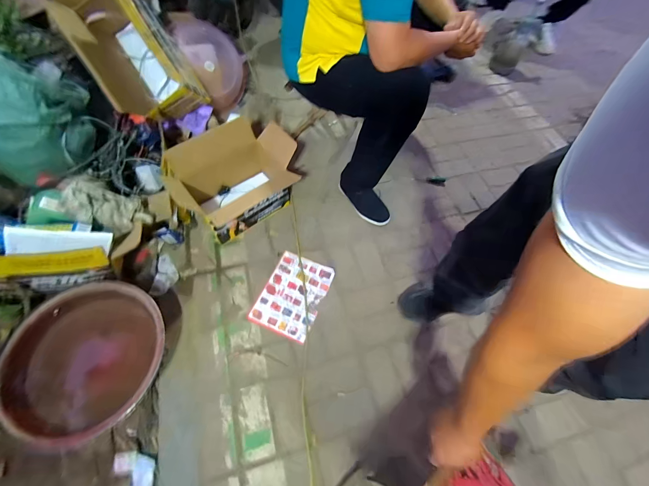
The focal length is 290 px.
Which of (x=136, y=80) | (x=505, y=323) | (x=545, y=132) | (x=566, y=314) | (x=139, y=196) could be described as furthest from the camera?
(x=545, y=132)

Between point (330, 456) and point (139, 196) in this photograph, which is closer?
point (330, 456)

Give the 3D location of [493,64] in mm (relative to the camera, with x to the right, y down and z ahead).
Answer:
(953, -1007, 1631)

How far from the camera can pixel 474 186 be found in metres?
1.28

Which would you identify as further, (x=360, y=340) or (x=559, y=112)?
(x=559, y=112)

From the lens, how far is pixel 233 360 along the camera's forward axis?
0.89m

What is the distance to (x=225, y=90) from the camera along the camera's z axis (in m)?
1.32

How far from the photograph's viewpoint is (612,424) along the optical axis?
2.838ft

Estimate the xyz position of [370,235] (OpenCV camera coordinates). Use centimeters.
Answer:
(17.9, -2.8, 112.0)

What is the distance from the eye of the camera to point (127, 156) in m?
0.95

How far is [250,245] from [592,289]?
0.95 meters

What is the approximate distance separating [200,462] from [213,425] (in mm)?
86

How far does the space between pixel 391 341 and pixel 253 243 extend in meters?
0.59

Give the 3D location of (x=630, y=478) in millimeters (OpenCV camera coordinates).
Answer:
(870, 671, 822)

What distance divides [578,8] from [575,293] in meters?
2.38

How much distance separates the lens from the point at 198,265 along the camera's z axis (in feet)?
3.38

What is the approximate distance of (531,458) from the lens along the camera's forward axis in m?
0.82

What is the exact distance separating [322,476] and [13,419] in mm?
755

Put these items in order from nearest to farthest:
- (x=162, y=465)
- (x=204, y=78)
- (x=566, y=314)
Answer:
(x=566, y=314), (x=162, y=465), (x=204, y=78)

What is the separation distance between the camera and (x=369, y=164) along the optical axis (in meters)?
1.05

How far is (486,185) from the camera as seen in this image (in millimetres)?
1292

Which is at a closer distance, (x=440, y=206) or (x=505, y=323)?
(x=505, y=323)

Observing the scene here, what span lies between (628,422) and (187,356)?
1.34 m
